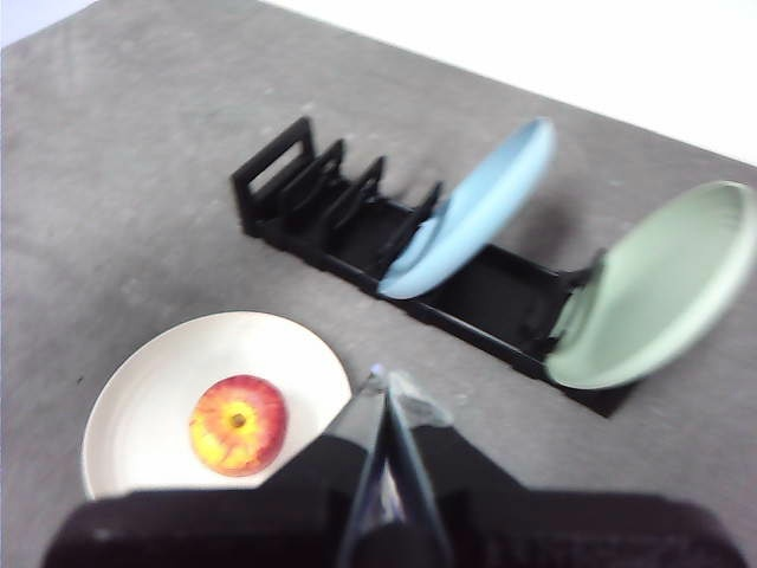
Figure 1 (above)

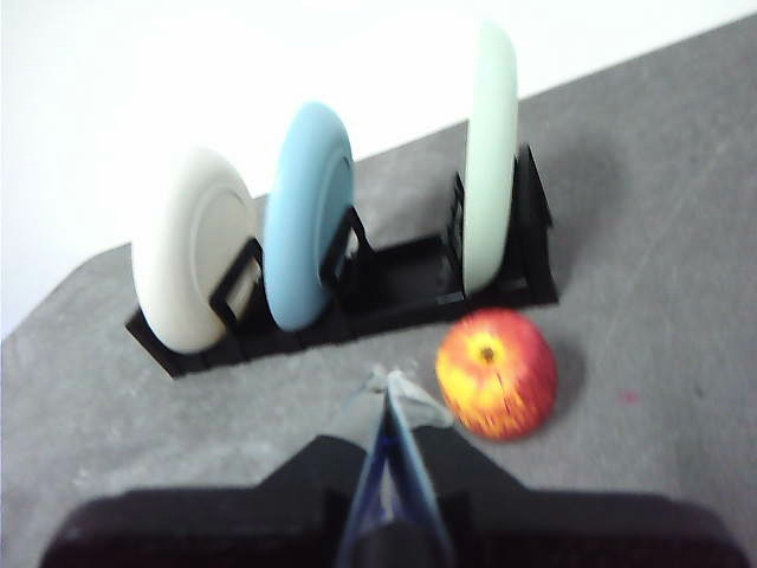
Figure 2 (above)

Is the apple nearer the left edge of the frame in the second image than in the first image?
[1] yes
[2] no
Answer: 2
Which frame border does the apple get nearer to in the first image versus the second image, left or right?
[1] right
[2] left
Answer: 2
